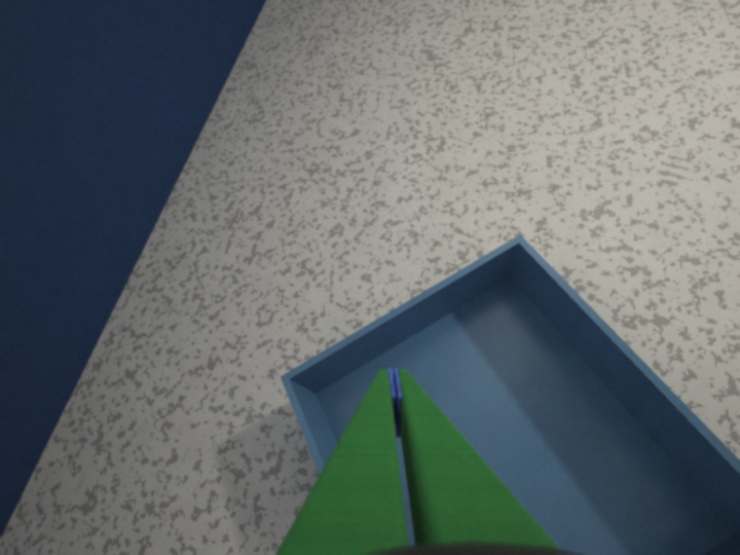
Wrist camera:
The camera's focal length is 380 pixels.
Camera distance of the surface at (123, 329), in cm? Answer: 51.1 cm
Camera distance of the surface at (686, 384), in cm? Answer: 34.6 cm
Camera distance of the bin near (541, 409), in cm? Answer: 35.9 cm
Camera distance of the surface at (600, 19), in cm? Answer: 59.3 cm
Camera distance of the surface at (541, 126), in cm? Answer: 51.9 cm
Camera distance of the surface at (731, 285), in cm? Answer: 37.7 cm
